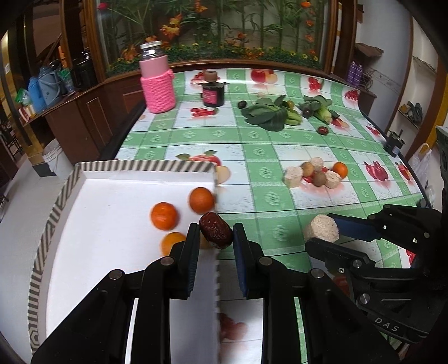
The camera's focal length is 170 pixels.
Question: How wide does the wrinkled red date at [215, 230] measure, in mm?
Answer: 19 mm

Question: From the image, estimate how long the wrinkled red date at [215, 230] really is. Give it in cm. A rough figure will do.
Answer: 3 cm

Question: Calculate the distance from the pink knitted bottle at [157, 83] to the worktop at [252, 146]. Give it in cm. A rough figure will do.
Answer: 26 cm

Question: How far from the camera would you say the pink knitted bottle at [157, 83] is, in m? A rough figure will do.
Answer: 0.33 m

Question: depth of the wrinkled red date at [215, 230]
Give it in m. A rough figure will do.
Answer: 0.11 m

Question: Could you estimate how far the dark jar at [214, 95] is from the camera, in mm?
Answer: 383 mm

